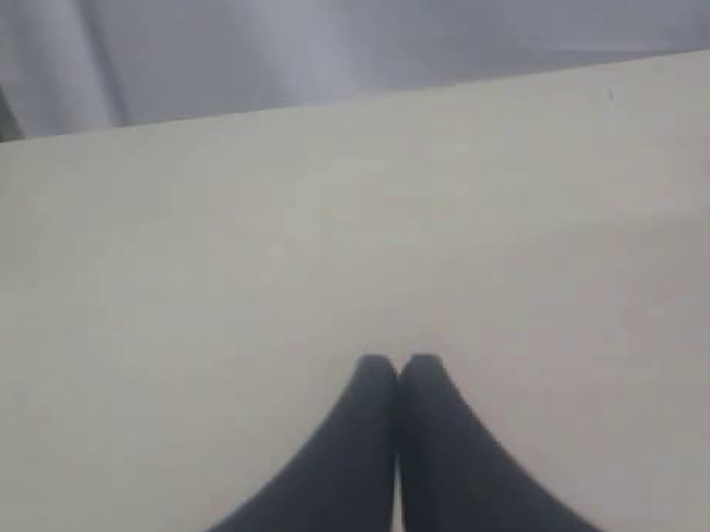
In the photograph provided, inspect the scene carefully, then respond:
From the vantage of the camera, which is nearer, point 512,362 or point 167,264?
point 512,362

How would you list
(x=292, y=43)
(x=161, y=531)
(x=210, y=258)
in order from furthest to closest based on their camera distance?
(x=292, y=43), (x=210, y=258), (x=161, y=531)

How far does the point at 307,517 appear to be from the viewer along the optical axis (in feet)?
0.236

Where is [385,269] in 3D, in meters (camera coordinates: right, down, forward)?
(0.019, 0.002, 0.470)

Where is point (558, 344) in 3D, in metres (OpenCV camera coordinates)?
(0.107, 0.041, 0.394)

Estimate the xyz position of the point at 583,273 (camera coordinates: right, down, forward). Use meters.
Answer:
(0.135, 0.005, 0.439)

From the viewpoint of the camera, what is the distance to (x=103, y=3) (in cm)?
67.5

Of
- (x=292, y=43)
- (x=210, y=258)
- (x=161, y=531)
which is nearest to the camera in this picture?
(x=161, y=531)

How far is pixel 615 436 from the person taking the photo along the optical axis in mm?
342

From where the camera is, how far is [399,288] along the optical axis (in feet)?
1.484

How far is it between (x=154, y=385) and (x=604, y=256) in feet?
0.882

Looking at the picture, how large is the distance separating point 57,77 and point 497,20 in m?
0.417

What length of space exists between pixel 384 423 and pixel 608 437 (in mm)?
278

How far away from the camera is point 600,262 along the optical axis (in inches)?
17.50

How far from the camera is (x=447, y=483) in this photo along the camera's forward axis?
0.080 metres

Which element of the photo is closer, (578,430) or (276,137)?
(578,430)

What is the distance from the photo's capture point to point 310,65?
71.7 cm

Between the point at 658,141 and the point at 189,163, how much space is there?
371mm

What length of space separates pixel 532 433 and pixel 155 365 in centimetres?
20.8

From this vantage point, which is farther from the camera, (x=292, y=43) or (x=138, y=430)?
(x=292, y=43)

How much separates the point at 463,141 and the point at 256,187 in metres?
0.168

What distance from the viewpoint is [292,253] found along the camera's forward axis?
498mm

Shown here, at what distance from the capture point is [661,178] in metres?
0.510
